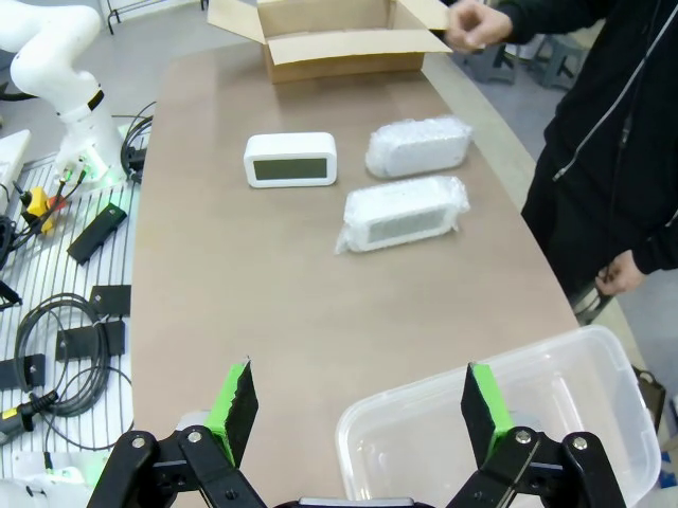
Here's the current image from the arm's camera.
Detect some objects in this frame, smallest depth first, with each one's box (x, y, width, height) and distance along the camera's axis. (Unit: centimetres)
clear plastic bin: [336, 326, 325, 182]; 39.0 cm
bubble wrapped white box: [336, 176, 133, 78]; 46.3 cm
white digital clock: [244, 132, 93, 56]; 53.7 cm
bubble wrapped white box: [365, 115, 107, 64]; 54.1 cm
cardboard box: [208, 0, 243, 83]; 65.0 cm
gray plastic stool: [464, 43, 53, 41]; 228.2 cm
gray plastic stool: [530, 35, 57, 55]; 233.9 cm

